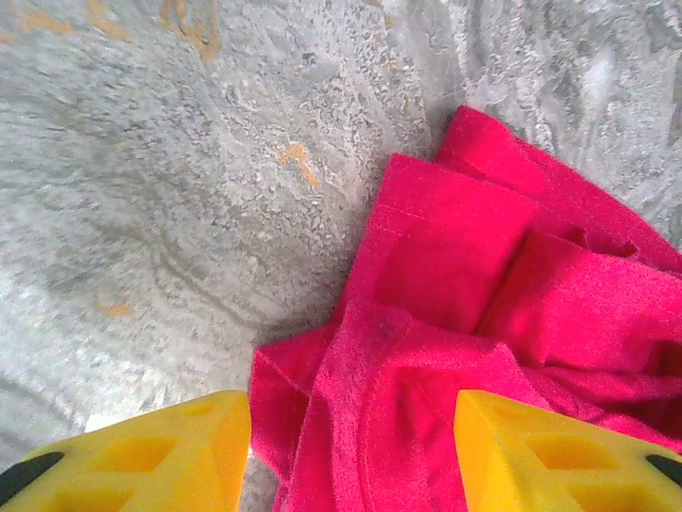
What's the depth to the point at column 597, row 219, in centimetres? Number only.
15.8

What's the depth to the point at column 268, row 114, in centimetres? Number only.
11.1

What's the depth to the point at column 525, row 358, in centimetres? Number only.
15.1

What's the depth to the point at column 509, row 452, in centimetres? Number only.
6.4

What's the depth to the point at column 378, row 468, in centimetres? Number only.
11.1

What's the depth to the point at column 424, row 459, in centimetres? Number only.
11.9

